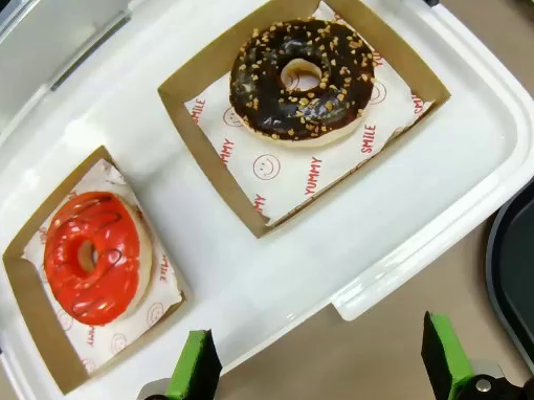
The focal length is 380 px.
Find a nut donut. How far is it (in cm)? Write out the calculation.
Pixel: (297, 117)
Opposite edges: (230, 82), (373, 82)
Size in pixels = 373 − 230 = 143 px
Actual size ≈ 8.8 cm
Depth = focal length × actual size / size in pixels = 380 × 8.8 / 143 = 23.4 cm
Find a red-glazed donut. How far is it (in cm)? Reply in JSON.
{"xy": [96, 225], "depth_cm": 23.2}
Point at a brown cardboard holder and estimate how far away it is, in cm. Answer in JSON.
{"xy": [64, 365], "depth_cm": 24.6}
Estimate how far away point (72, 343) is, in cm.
26.4
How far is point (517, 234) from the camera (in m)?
0.216
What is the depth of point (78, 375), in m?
0.249
